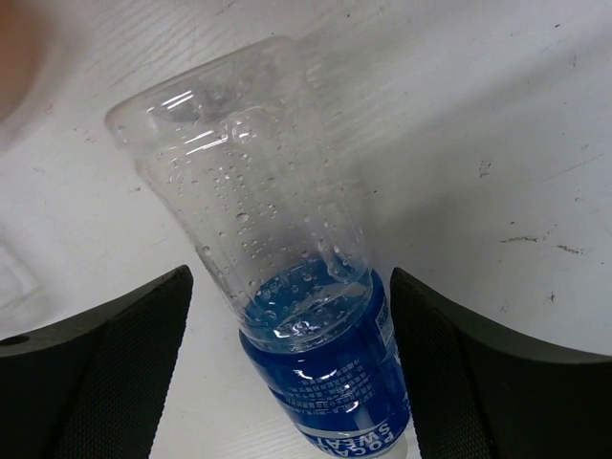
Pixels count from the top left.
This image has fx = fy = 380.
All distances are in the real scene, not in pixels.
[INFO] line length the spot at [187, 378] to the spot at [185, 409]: 0.028 m
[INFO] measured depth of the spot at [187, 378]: 0.228 m
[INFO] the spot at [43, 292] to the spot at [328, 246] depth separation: 0.036 m
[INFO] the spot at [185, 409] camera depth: 0.240 m
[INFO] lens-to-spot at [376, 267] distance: 0.184 m
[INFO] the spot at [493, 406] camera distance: 0.068 m
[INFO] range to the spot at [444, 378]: 0.093 m
